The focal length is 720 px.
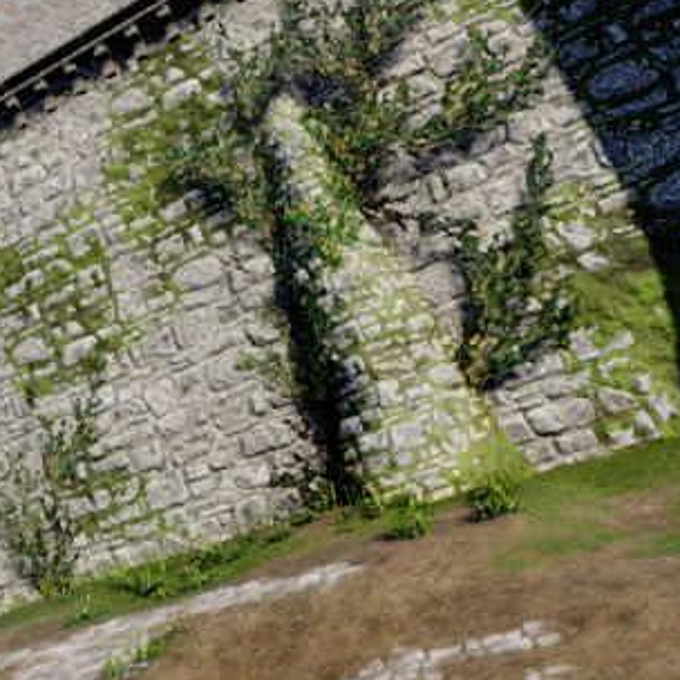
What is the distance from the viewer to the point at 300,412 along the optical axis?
16.4m

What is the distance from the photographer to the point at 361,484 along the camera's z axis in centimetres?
1512

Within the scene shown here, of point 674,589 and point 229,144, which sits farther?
point 229,144

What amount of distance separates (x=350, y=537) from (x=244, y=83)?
1023 centimetres

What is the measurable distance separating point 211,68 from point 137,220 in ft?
14.0

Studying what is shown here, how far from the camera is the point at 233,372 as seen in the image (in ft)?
55.3

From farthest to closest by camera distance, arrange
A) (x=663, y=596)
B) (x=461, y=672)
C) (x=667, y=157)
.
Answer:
(x=667, y=157) → (x=663, y=596) → (x=461, y=672)

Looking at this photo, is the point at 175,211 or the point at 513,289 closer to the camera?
the point at 513,289

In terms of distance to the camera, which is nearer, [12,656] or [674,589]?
[674,589]

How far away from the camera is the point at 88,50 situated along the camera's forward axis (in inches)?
679

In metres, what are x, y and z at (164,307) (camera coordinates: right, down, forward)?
(-4.37, -0.82, 17.22)

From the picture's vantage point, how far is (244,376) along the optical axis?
16.8 metres

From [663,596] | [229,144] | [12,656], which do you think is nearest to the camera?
[663,596]

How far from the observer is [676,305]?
15137mm

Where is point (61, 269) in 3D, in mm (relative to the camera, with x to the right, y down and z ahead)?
(-7346, -1832, 17786)

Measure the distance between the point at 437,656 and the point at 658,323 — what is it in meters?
9.06

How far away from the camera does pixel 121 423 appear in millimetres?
17425

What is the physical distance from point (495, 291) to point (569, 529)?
5210 mm

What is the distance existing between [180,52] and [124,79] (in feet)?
5.56

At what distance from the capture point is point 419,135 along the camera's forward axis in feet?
51.2

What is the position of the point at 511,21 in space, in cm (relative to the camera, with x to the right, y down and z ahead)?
(361, -694, 1562)

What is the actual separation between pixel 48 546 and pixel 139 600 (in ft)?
15.7

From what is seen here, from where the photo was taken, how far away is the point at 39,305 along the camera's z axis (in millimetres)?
17925
